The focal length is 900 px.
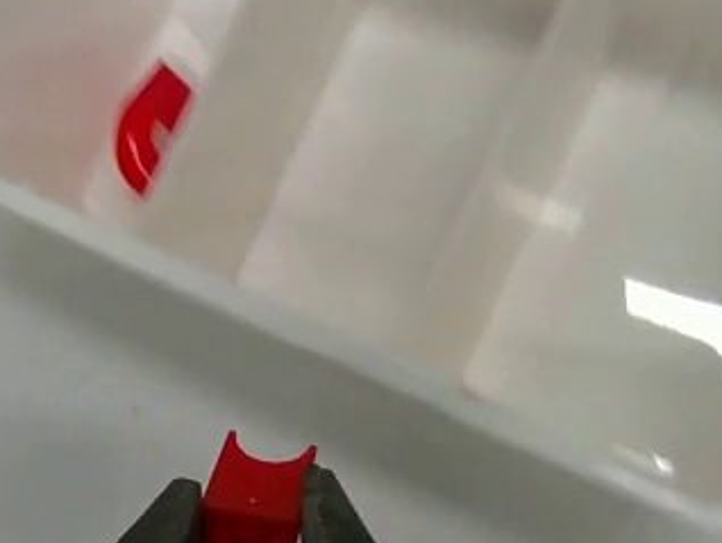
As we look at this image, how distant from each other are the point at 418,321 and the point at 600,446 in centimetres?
8.0

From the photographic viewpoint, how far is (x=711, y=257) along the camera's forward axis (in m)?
0.27

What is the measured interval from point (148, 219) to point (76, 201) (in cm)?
9.6

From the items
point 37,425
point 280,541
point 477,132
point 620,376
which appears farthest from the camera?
point 37,425

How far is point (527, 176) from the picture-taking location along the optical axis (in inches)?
10.08

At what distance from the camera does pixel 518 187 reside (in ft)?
0.83

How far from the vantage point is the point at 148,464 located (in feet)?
1.00

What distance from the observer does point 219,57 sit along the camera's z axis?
0.26 metres

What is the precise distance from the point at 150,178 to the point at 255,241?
4.2 cm

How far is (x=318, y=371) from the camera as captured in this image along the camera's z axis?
0.30 m

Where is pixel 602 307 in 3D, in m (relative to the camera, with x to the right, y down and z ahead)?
(0.071, 0.011, 0.274)

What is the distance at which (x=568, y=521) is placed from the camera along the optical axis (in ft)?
0.86

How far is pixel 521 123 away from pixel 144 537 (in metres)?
0.15

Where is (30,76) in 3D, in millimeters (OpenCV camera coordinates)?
(-111, -65, 302)

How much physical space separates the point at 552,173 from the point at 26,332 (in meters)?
0.20

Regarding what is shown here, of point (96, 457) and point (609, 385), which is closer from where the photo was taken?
point (609, 385)

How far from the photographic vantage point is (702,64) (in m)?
0.28

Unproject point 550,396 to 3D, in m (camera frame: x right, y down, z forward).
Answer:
(0.056, 0.038, 0.272)

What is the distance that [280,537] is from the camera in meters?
0.15

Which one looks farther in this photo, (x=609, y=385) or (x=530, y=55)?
(x=530, y=55)

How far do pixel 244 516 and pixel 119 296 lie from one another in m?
0.20

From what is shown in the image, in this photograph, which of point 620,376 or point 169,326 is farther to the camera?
point 169,326

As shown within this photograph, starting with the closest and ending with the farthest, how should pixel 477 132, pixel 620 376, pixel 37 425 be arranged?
pixel 620 376, pixel 477 132, pixel 37 425
